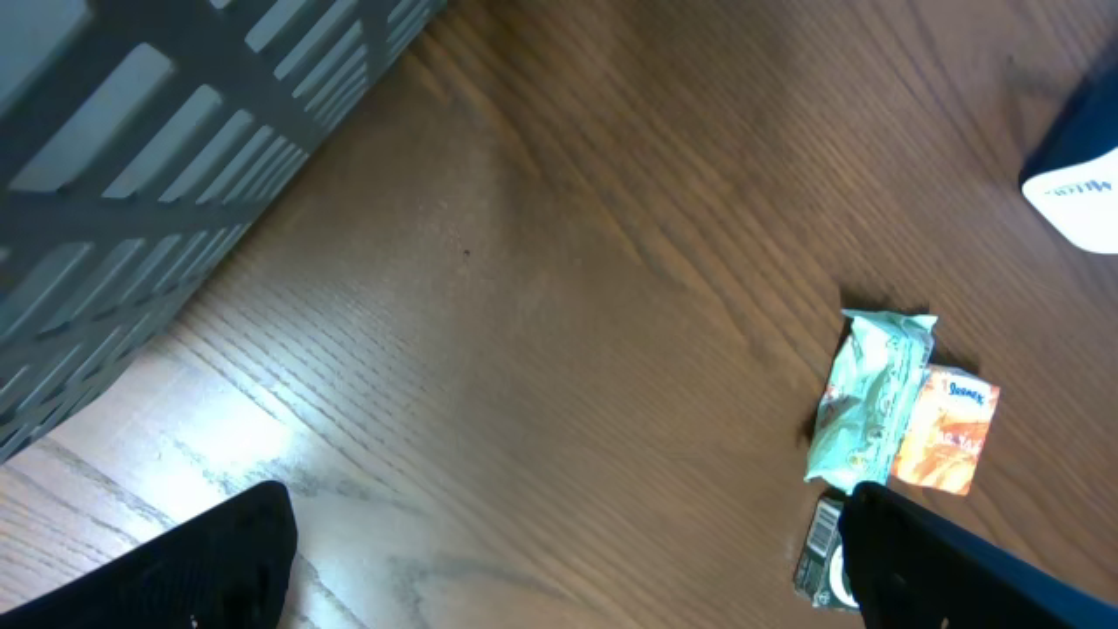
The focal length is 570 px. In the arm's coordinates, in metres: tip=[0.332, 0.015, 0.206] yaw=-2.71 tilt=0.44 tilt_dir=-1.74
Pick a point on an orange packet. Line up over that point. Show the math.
Orange packet: pixel (956, 402)
Spot straight below the gripper: (458, 340)
Offset right in the image ≈ 0.300 m
Offset up in the image ≈ -0.044 m
Image right, in the arm's axes = (cos(yaw), sin(yaw)) = (cos(-2.71), sin(-2.71)) = (-0.908, -0.418)
Image up, in the arm's axes = (-sin(yaw), cos(yaw)) = (0.418, -0.908)
Move = offset right × image right + offset up × image up = 0.300 × (-0.908, -0.418) + (-0.044) × (0.418, -0.908) = (-0.291, -0.085) m
Target = tip + move = (0.332, 0.015) + (-0.291, -0.085) = (0.041, -0.070) m
Length of the move = √((-0.291)² + (-0.085)²) = 0.303 m
Lined up before the move (within 0.02 m)? 0.303 ≥ 0.02, so no
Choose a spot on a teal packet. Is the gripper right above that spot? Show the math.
Teal packet: pixel (876, 383)
Spot straight below the gripper: (458, 340)
Offset right in the image ≈ 0.239 m
Offset up in the image ≈ -0.029 m
Image right, in the arm's axes = (cos(yaw), sin(yaw)) = (cos(-2.71), sin(-2.71)) = (-0.908, -0.418)
Image up, in the arm's axes = (-sin(yaw), cos(yaw)) = (0.418, -0.908)
Move = offset right × image right + offset up × image up = 0.239 × (-0.908, -0.418) + (-0.029) × (0.418, -0.908) = (-0.229, -0.074) m
Target = tip + move = (0.332, 0.015) + (-0.229, -0.074) = (0.103, -0.059) m
Length of the move = √((-0.229)² + (-0.074)²) = 0.241 m
Lined up (within 0.02 m)? 0.241 ≥ 0.02, so no
